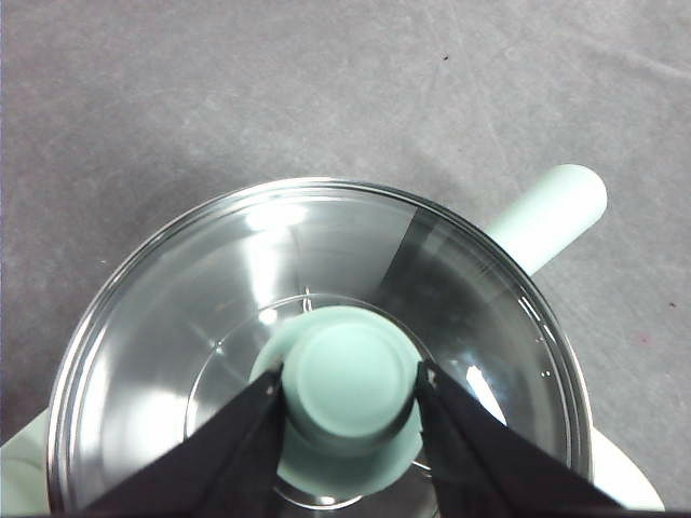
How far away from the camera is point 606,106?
0.405 metres

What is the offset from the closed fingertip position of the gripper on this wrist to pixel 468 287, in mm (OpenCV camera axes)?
(41, -19, 56)

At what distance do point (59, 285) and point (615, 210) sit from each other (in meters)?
0.381

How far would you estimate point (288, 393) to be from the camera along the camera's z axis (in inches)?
4.50

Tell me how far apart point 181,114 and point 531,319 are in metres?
0.287

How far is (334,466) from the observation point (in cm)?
11.7

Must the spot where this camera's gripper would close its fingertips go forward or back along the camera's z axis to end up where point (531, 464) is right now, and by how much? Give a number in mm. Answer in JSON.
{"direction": "back", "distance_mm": 47}

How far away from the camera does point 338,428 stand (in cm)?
10.8

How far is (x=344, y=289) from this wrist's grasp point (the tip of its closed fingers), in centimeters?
8.0

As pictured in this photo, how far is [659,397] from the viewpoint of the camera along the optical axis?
314mm

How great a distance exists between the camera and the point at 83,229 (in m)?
0.311

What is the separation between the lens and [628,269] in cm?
34.8

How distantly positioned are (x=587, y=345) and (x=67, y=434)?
297 millimetres

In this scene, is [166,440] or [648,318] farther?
[648,318]

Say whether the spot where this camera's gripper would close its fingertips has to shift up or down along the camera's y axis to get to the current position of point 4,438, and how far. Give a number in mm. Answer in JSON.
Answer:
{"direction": "down", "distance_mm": 66}

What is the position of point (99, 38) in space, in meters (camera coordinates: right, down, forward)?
(-0.191, -0.167, 0.370)

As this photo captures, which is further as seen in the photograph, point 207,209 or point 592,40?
point 592,40

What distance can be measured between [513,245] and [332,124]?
199 mm

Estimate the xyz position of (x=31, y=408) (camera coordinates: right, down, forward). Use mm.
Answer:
(-176, 81, 268)

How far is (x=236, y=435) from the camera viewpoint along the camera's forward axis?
87 mm

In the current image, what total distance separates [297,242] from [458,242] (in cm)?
6.0

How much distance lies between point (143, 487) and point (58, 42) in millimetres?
398

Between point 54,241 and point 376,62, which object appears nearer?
point 54,241

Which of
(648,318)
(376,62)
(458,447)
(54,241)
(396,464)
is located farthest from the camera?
(376,62)

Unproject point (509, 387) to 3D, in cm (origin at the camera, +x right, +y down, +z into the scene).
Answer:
(5.3, 4.4, 16.7)

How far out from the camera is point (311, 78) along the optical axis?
0.378m

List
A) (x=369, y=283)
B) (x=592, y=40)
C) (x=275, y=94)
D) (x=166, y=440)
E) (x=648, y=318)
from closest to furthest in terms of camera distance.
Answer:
(x=166, y=440)
(x=369, y=283)
(x=648, y=318)
(x=275, y=94)
(x=592, y=40)
